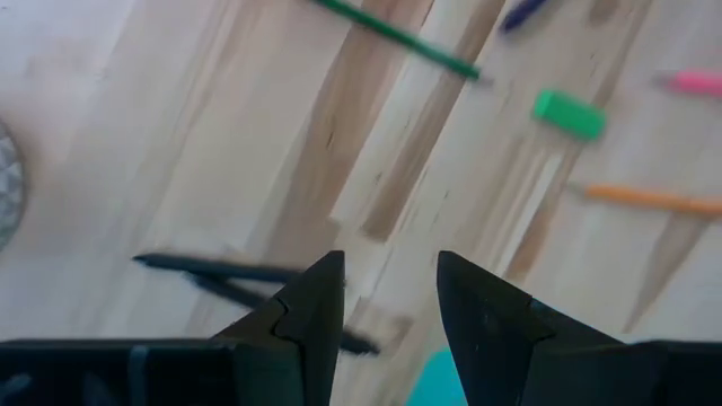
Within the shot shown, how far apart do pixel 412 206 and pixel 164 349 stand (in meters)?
0.23

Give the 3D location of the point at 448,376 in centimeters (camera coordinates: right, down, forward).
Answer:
(6.2, 12.5, 26.8)

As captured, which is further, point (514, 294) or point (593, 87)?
point (593, 87)

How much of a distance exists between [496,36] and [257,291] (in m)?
0.25

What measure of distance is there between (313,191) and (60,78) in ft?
0.61

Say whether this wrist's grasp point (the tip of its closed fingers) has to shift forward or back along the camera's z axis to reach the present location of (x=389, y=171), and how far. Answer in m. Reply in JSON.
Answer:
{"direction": "forward", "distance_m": 0.148}

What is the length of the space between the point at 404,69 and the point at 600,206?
6.90 inches

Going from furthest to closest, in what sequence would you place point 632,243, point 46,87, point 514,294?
point 632,243, point 46,87, point 514,294

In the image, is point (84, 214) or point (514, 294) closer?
point (514, 294)

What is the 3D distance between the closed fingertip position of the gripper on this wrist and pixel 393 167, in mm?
156

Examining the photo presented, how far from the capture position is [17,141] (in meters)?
0.24

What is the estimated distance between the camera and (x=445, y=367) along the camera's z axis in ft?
0.88

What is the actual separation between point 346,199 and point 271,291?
0.09 meters

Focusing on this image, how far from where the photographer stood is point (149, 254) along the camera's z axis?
0.25 metres

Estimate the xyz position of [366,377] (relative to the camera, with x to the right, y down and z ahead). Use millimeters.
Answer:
(2, 124, 265)

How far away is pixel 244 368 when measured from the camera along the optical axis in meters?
0.04

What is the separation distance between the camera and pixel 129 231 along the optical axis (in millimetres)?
251

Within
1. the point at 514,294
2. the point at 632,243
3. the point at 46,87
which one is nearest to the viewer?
the point at 514,294

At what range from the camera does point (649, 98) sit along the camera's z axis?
10.41 inches

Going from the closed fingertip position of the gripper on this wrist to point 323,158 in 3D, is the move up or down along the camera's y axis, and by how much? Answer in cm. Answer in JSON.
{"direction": "up", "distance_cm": 5.3}

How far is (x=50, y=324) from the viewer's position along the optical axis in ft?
0.82

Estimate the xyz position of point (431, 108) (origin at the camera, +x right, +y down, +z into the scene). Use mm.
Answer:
(48, -69, 257)

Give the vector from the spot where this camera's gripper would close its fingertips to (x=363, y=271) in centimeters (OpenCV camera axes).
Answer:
(-1.0, 2.7, 15.1)

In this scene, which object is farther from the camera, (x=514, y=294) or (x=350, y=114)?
(x=350, y=114)

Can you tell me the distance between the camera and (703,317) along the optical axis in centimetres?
27.5

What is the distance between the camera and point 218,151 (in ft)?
0.82

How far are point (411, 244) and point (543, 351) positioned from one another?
0.20 m
